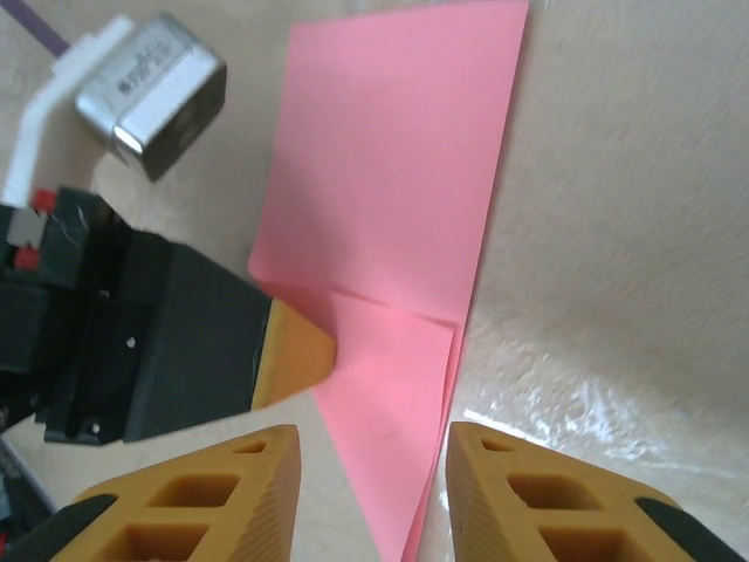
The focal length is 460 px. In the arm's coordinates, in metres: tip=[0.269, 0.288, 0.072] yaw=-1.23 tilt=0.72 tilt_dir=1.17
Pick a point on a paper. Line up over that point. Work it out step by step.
Paper: at (396, 96)
Spot straight below the gripper: (483, 384)
Error right in the picture ~ -0.029 m
Error up in the picture ~ 0.096 m
Picture right, in the arm's axes = (cos(yaw), sin(yaw)) = (cos(-1.23), sin(-1.23)) = (0.334, -0.942)
Picture up, in the arm's axes = (-sin(yaw), cos(yaw)) = (0.942, 0.334)
Move = error right * picture right + error up * picture up = -0.029 * (0.334, -0.942) + 0.096 * (0.942, 0.334) = (0.081, 0.059) m
New position = tip + move = (0.269, 0.288) + (0.081, 0.059) = (0.350, 0.347) m
Length of the move = sqrt(0.081**2 + 0.059**2) = 0.100 m
Lined up before the move (within 0.02 m)? 0.100 >= 0.02, so no
